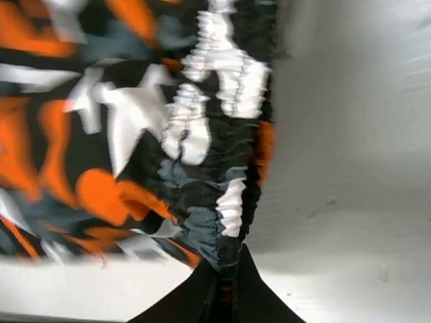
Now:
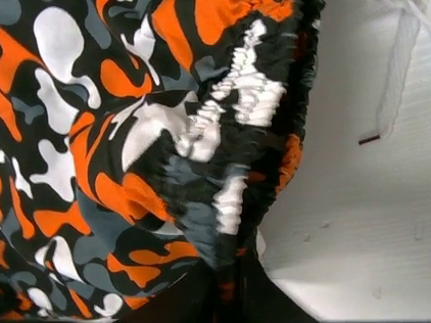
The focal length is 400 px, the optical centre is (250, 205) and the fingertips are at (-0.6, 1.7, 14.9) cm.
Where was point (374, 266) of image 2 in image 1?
[382, 248]
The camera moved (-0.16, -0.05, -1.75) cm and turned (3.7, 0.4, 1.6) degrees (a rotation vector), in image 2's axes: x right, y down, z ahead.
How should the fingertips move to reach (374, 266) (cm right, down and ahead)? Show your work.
Same point in image 1: (382, 248)
Lens distortion: small
Without the rotation = (382, 248) rotated by (-3.7, -0.4, -1.6) degrees = (382, 271)
Disparity in x = 382 - 374 = 8 px, too small to triangulate
Depth: about 23.2 cm
Right of the camera = (x - centre x) * depth / focal length = (374 - 250) * 23.2 / 400 = 7.2 cm
Down from the camera = (y - centre y) * depth / focal length = (266 - 205) * 23.2 / 400 = 3.5 cm
Offset = (right, down, depth) - fingertips = (7.2, 3.5, 23.2) - (-0.6, 1.7, 14.9) = (7.8, 1.8, 8.3) cm
Between the fingers? no
